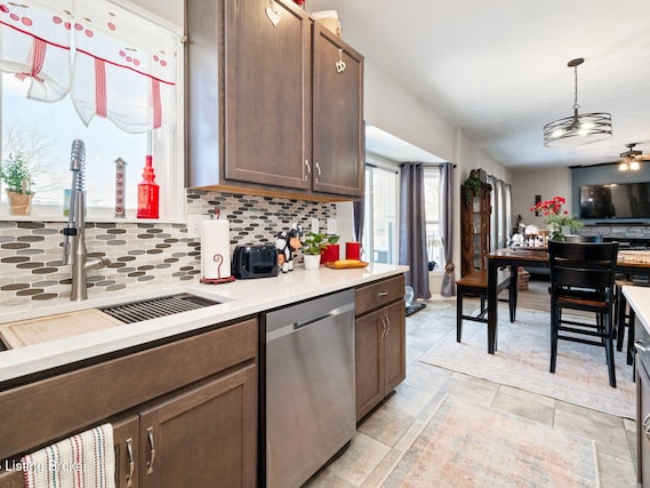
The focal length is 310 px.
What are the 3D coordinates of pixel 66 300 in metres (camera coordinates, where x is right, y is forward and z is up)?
(-0.99, 1.20, -0.22)

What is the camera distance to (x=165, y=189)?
156 cm

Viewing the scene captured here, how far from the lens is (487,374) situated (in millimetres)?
2450

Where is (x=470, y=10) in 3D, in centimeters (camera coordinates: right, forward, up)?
(101, 218, 162)

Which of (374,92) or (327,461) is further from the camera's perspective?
(374,92)

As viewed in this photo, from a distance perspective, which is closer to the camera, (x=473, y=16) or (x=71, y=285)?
(x=71, y=285)

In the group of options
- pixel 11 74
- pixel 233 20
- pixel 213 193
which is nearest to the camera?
pixel 11 74

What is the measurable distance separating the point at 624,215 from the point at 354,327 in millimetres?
8887

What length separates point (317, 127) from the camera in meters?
1.82

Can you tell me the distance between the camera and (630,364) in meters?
2.59

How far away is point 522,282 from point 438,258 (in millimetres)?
1906

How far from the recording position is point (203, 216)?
1.65 metres

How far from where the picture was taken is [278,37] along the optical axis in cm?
158

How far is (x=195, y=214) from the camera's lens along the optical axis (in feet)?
5.31

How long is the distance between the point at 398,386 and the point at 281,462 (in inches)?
49.4

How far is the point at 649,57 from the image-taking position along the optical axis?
2.78 metres

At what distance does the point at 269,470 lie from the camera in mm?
1186

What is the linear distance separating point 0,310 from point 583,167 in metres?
10.3

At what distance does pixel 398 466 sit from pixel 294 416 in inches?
25.8

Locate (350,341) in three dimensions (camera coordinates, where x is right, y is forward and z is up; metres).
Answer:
(0.13, 1.59, -0.49)

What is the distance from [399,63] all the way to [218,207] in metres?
2.29

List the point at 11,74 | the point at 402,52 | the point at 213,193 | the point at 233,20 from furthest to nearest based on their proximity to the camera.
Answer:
the point at 402,52 > the point at 213,193 > the point at 233,20 > the point at 11,74

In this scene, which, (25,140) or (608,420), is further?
(608,420)
